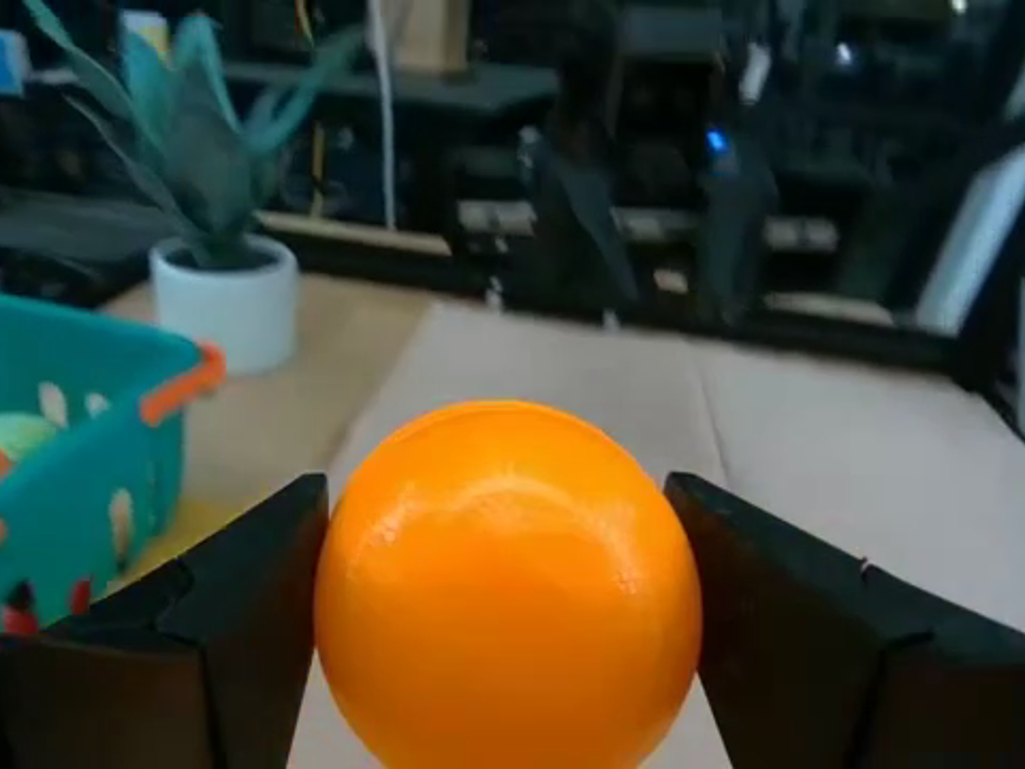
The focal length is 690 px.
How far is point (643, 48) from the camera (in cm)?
28.6
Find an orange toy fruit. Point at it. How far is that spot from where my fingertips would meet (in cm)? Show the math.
Where the fingertips would meet: at (501, 512), depth ~ 11.0 cm
Orange toy fruit: at (509, 597), depth ~ 7.7 cm
Forward = object depth - fingertip depth = 7.7 - 11.0 = -3.3 cm
Right of the fingertips ~ -0.2 cm
Down from the fingertips ~ 0.4 cm
Total distance = sqrt(forward**2 + right**2 + down**2) = sqrt((-3.3)**2 + (-0.2)**2 + 0.4**2) = 3.3 cm
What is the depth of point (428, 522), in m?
0.08
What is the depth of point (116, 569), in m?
0.29
